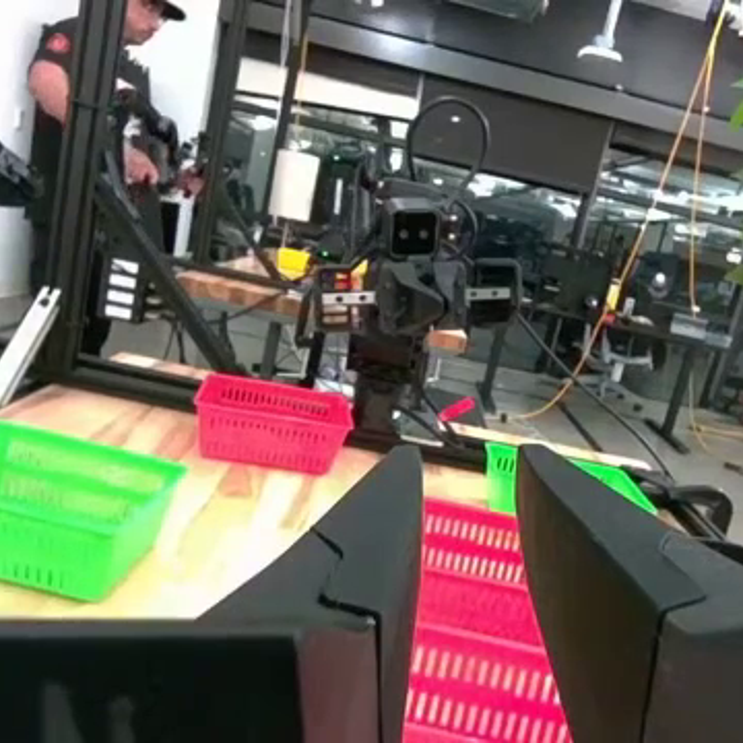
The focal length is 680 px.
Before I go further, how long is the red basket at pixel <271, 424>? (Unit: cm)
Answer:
14.1 centimeters
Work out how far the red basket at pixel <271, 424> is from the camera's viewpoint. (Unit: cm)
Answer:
64.8 centimeters
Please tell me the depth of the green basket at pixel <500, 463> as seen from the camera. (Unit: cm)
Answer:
72.7 centimeters
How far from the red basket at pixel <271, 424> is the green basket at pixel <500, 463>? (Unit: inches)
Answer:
9.7 inches
